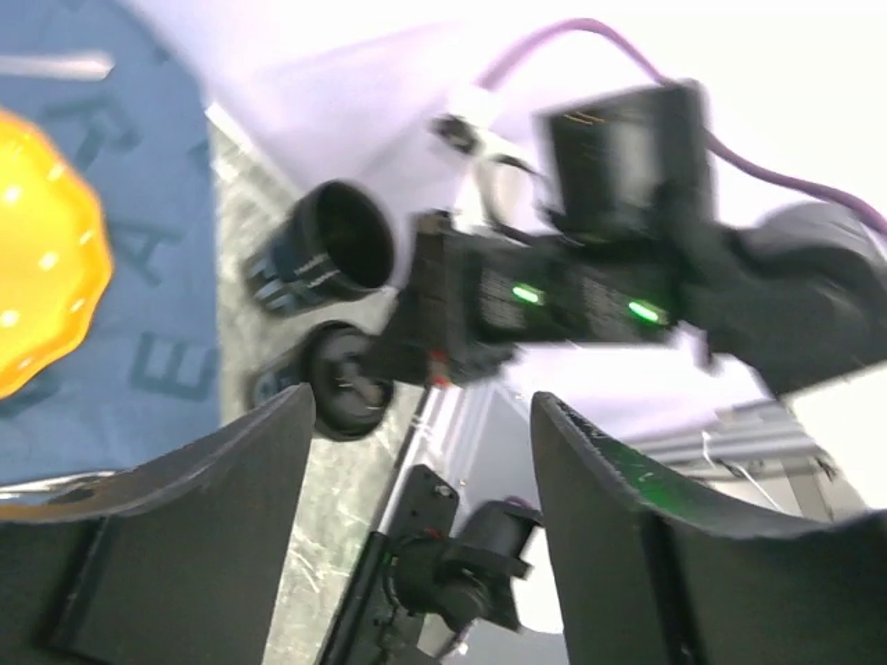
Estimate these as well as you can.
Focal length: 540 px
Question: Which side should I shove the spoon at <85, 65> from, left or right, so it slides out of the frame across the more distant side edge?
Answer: left

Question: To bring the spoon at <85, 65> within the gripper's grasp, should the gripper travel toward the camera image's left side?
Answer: yes

